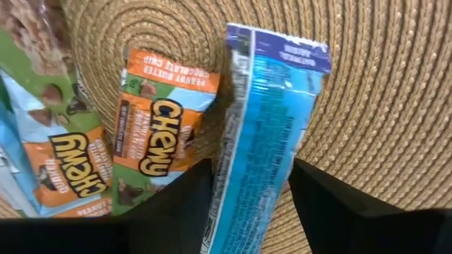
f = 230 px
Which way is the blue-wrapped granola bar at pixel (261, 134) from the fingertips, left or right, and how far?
right 0.1 cm
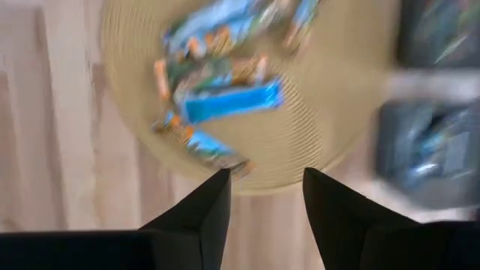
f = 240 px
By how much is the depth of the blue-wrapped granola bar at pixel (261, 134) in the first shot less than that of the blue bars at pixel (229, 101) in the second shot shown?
21.9 cm
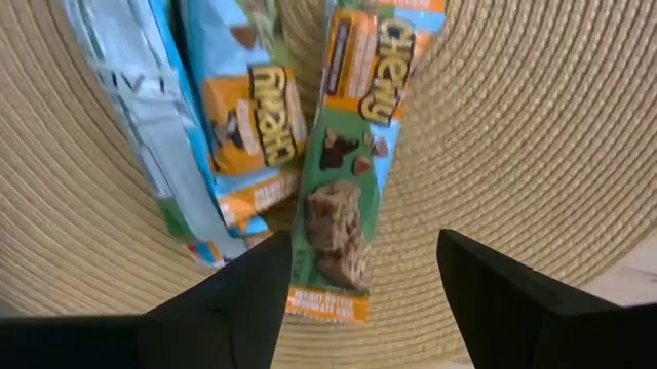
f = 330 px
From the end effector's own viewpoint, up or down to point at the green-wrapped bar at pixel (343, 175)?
up
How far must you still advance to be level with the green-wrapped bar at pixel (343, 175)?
1.7 cm
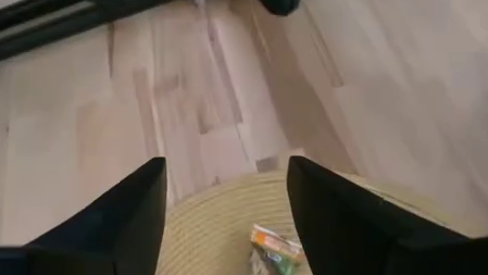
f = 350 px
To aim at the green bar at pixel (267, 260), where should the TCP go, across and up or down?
right 4.9 cm, down 15.5 cm
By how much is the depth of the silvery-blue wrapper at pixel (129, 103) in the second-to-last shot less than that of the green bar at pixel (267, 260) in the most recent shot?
18.1 cm
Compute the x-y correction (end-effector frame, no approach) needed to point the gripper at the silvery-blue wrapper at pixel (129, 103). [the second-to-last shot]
left 7.2 cm, up 4.4 cm
